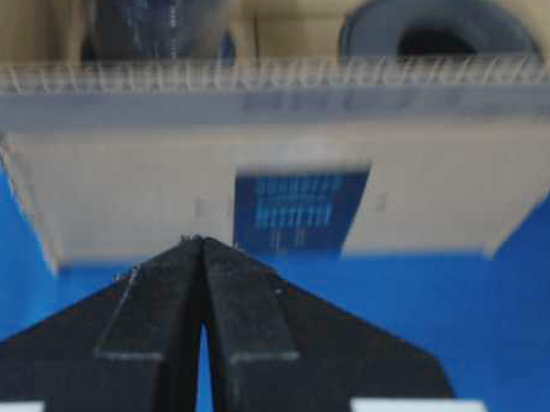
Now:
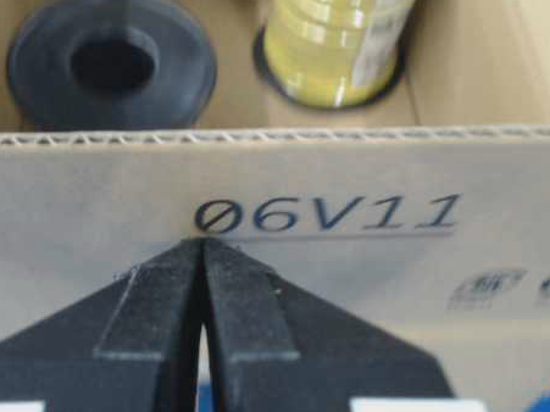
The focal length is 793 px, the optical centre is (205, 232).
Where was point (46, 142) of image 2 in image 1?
moved
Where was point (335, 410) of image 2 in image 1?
on the gripper
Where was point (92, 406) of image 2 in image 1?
on the gripper
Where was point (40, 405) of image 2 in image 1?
on the gripper
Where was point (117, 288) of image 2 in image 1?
on the gripper
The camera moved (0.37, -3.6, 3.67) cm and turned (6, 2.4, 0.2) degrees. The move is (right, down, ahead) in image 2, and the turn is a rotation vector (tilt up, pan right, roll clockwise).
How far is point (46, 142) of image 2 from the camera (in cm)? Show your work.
Same point in image 1: it moved, so can't triangulate
Depth by eye: about 13.1 cm
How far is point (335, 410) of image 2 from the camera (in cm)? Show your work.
Same point in image 1: it moves with the camera, so can't triangulate
Depth by eye: about 8.3 cm
